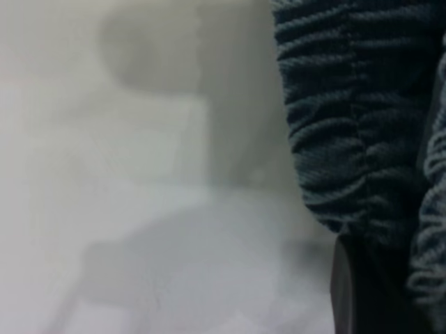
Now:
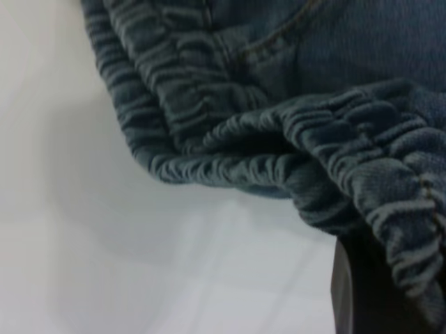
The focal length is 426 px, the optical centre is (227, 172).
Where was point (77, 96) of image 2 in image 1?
out of view
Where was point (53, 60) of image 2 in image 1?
out of view
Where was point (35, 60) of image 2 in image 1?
out of view
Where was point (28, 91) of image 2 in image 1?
out of view
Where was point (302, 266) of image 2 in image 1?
out of view
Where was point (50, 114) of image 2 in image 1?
out of view
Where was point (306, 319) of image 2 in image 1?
out of view
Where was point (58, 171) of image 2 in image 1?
out of view
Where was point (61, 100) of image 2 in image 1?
out of view
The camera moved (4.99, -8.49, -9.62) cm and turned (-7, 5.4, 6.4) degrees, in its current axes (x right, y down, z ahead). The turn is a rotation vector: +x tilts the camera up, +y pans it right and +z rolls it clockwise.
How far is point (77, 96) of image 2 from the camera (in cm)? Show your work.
Same point in image 1: out of view, so can't triangulate
Estimated depth ≈ 21.1 cm
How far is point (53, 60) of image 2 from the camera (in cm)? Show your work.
Same point in image 1: out of view, so can't triangulate
Estimated depth ≈ 20.4 cm
